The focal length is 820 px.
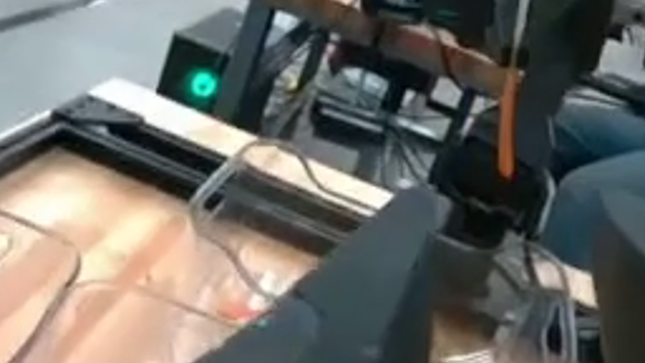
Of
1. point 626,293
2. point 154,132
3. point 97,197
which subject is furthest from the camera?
point 154,132

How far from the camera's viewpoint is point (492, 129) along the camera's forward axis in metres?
0.65

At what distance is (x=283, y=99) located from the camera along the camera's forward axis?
9.083 feet

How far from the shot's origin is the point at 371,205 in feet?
2.65

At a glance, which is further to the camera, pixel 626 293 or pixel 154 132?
pixel 154 132

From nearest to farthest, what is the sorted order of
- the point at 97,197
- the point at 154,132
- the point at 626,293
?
the point at 626,293
the point at 97,197
the point at 154,132

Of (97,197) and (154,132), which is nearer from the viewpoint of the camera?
(97,197)

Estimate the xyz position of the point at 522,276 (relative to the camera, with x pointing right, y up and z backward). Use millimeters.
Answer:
(178, -83, -719)

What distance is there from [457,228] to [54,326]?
326mm

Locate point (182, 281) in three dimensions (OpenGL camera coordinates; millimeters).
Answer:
(-100, -71, -636)

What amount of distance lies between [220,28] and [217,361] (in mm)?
2376

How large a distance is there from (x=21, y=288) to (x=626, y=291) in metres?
0.54

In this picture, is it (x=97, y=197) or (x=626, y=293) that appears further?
(x=97, y=197)

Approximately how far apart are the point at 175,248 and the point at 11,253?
0.395 feet

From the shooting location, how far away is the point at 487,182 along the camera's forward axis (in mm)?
671

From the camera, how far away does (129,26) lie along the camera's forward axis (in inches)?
148.78

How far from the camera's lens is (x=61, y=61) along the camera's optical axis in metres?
3.23

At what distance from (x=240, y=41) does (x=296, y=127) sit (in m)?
0.85

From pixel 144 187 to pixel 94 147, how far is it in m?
0.06

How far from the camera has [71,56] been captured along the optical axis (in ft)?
10.81

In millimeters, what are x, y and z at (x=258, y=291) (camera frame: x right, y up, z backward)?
(-46, -82, -651)

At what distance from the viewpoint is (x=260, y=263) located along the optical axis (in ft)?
2.27

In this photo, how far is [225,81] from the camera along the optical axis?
2041mm
